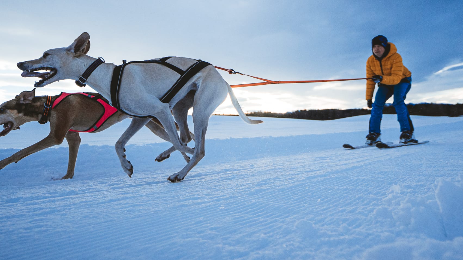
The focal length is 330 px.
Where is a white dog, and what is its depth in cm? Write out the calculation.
Position in the image: (145, 94)
Edge pixels: (18, 63), (260, 122)
Span in the image = √((260 - 18)² + (122 - 63)²) = 249 px
Actual span ≈ 126.0 cm
Depth = focal length · actual span / span in the image = 330 · 126.0 / 249 = 167.0 cm
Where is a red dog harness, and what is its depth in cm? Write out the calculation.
Position in the image: (96, 98)
Edge pixels: (45, 104), (110, 115)
Span in the image = √((110 - 45)² + (115 - 104)²) = 66 px
Actual span ≈ 41.3 cm
Depth = focal length · actual span / span in the image = 330 · 41.3 / 66 = 206.5 cm
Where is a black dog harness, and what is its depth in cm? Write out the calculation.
Position in the image: (162, 62)
Edge pixels: (111, 87), (212, 64)
Span in the image = √((212 - 111)² + (87 - 64)²) = 104 px
Actual span ≈ 53.2 cm
Depth = focal length · actual span / span in the image = 330 · 53.2 / 104 = 168.8 cm
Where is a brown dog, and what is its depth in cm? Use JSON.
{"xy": [59, 124], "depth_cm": 188.8}
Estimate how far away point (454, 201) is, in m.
0.877
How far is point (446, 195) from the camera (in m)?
0.887
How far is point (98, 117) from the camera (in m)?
2.054
